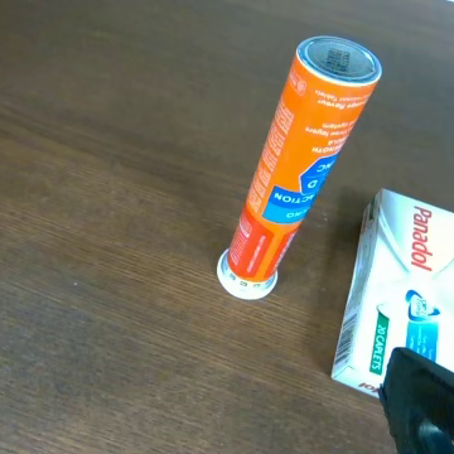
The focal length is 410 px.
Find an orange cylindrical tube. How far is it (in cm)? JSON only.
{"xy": [336, 69], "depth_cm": 12.8}
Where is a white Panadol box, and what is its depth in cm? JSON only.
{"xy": [404, 307], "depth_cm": 20.6}
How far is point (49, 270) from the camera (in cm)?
22.9
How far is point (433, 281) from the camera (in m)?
0.215
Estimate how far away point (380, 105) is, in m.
0.354
